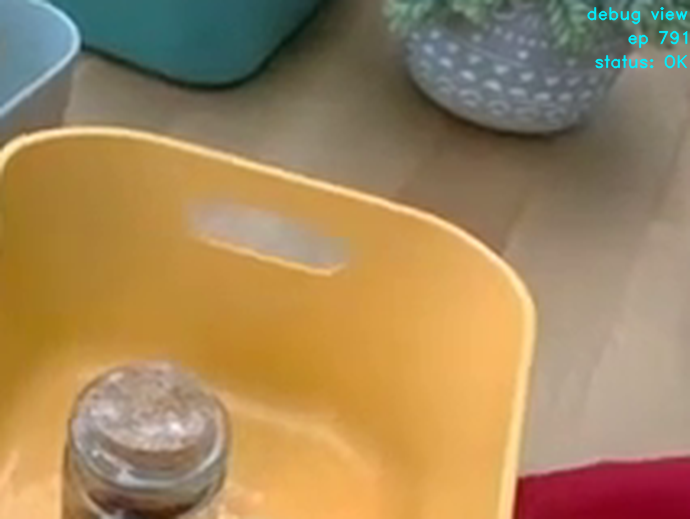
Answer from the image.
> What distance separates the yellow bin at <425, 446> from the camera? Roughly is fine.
296 millimeters
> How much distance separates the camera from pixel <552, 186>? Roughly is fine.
454 millimeters
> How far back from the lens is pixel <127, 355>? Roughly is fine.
317 millimeters
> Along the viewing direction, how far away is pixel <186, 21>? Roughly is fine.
423 millimeters
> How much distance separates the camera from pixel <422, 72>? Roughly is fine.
455 millimeters
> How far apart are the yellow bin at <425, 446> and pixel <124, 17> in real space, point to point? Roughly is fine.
231 millimeters
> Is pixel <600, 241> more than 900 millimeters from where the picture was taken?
no
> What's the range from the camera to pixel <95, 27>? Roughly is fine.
440 millimeters
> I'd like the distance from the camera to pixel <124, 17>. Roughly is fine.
431 millimeters
